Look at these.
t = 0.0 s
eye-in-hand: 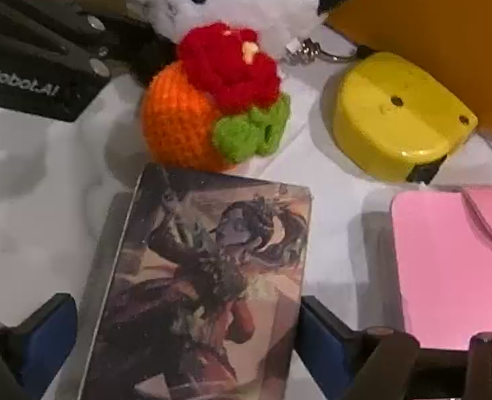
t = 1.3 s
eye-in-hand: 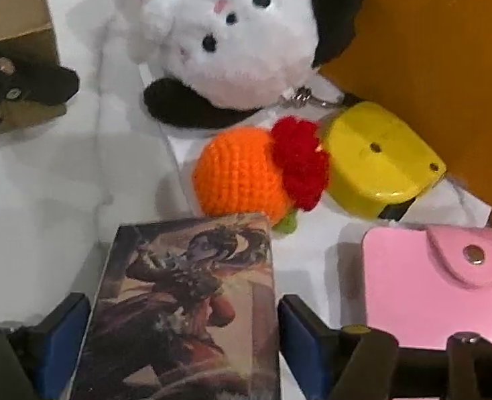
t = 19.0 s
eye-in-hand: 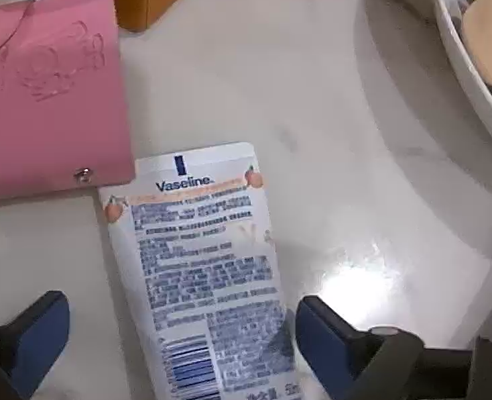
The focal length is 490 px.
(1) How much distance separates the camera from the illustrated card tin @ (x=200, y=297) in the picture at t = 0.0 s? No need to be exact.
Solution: 0.13 metres
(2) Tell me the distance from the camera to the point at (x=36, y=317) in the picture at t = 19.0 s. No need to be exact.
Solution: 0.11 metres
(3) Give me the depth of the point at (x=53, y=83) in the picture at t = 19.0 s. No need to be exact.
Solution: 0.15 metres
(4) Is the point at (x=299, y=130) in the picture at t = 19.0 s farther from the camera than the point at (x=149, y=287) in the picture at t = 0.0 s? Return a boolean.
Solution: True
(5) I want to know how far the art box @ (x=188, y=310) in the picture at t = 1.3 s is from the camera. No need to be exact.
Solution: 0.13 metres
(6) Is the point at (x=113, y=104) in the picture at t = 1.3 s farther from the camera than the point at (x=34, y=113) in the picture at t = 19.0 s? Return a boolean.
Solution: True
